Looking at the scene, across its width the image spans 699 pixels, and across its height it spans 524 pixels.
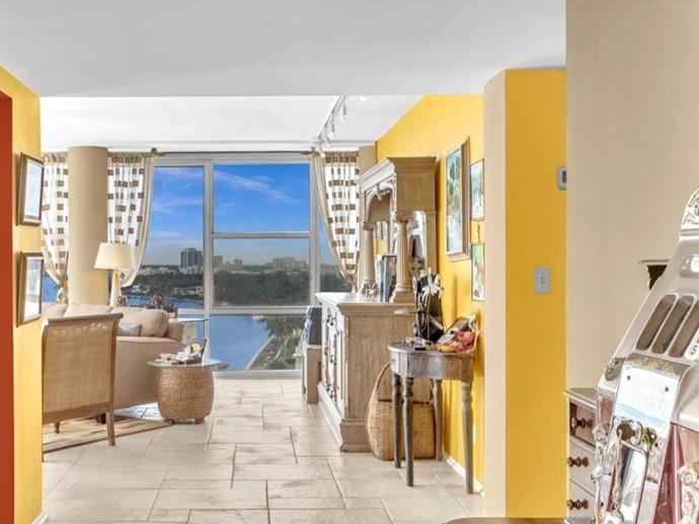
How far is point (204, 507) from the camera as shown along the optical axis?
188 inches

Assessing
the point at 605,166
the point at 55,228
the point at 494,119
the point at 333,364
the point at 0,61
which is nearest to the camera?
the point at 605,166

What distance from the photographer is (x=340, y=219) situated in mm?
9887

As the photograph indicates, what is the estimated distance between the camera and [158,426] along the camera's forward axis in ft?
23.2

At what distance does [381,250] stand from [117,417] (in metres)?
2.89

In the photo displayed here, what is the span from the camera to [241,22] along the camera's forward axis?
3.30 meters

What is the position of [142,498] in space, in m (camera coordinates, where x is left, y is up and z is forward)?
(1.24, -1.41, 4.93)

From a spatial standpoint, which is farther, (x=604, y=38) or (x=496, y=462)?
(x=496, y=462)

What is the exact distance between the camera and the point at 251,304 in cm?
1018

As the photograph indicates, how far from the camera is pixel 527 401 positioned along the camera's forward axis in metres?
4.21

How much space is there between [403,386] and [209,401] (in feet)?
7.70

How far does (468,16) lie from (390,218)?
3.76 metres

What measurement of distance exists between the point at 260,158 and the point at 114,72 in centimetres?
612

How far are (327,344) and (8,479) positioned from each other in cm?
407

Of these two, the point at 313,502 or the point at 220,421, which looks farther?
the point at 220,421

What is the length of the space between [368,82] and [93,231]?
5808 mm

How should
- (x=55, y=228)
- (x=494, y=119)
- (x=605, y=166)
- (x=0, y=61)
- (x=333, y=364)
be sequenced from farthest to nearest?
1. (x=55, y=228)
2. (x=333, y=364)
3. (x=494, y=119)
4. (x=0, y=61)
5. (x=605, y=166)

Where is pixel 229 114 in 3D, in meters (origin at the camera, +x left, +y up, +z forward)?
(1.07, 1.29, 7.38)

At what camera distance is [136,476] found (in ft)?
17.8

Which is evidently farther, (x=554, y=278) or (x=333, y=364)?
(x=333, y=364)

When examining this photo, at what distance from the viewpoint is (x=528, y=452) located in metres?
4.22

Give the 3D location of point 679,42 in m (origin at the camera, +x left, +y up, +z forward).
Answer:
(-0.83, 0.56, 2.30)

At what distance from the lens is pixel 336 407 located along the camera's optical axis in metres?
6.92
